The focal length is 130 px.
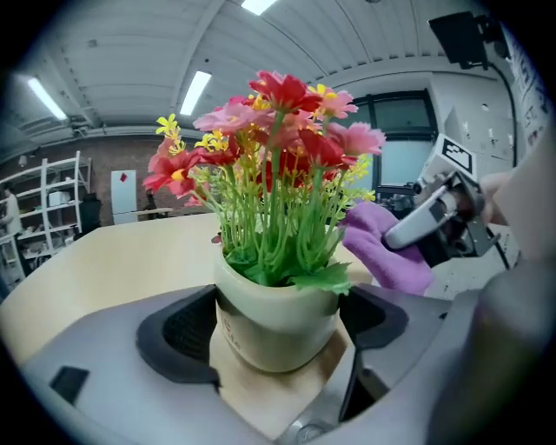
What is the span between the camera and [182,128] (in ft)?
8.394

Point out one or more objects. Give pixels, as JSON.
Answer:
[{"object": "cloth", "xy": [382, 249]}, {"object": "cream flower pot", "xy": [274, 326]}]

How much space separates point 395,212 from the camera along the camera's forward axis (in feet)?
5.470
